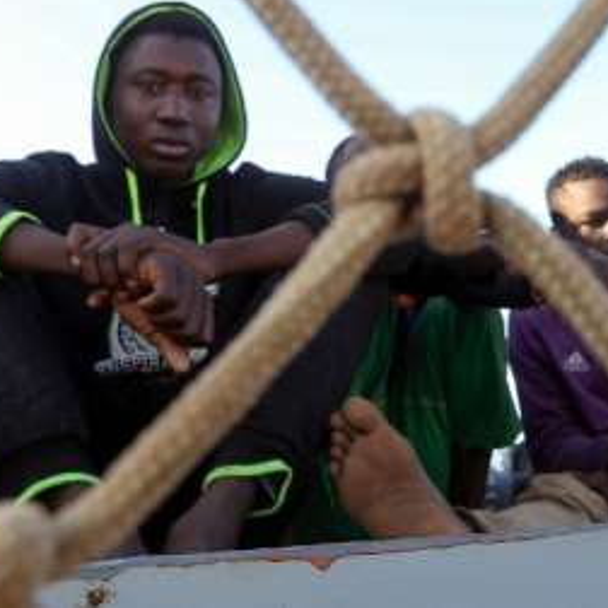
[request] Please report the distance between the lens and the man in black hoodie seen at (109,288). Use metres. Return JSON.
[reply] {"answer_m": 2.862}
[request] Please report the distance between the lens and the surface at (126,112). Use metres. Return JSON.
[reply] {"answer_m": 3.473}
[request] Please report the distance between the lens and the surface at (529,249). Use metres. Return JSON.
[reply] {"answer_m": 1.950}
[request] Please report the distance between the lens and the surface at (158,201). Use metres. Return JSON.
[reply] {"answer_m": 3.437}
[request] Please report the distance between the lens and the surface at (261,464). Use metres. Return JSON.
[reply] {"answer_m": 2.994}
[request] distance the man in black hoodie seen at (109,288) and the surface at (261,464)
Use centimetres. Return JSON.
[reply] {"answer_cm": 35.3}
